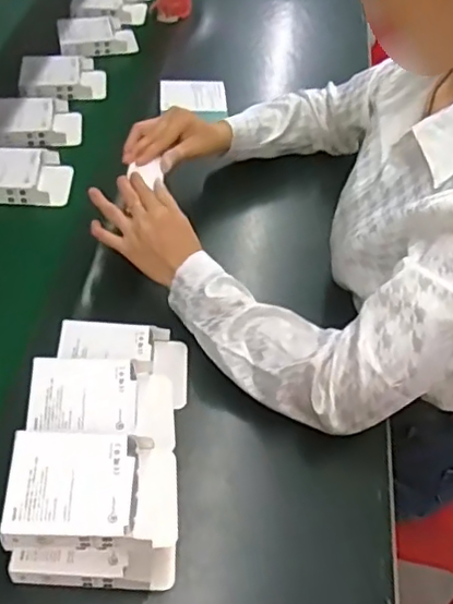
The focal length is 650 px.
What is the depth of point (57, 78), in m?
1.06
